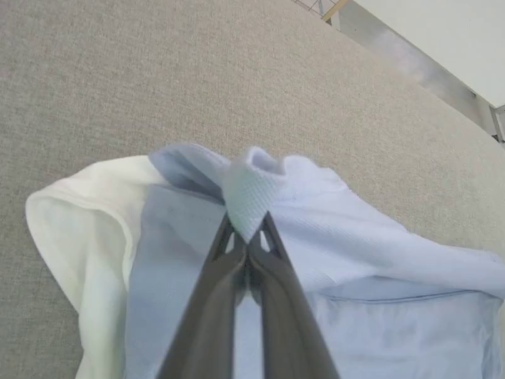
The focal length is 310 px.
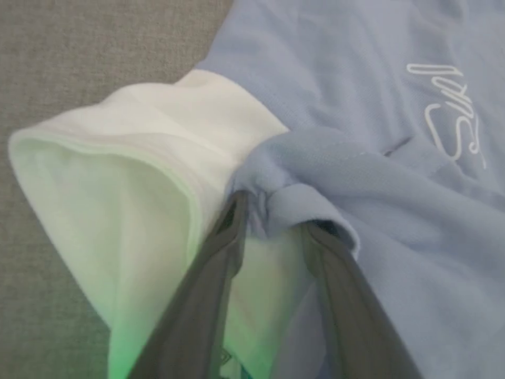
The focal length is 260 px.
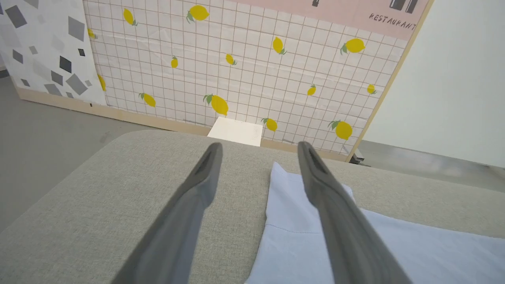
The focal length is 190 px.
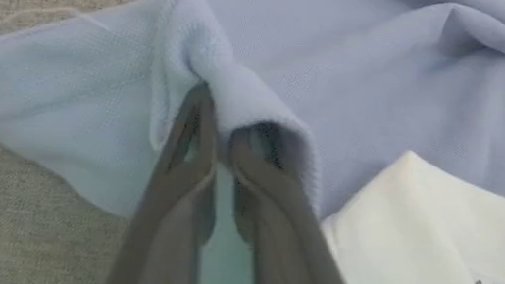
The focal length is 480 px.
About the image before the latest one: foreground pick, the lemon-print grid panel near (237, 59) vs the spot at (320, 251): the spot at (320, 251)
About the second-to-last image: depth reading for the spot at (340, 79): 0.779 m
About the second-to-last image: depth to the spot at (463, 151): 1.091 m
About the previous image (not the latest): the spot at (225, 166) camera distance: 0.347 m
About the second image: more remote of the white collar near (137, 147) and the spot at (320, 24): the spot at (320, 24)
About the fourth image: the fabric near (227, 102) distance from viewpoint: 0.095 m
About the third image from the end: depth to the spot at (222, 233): 0.081 m
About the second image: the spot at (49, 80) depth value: 0.106 m
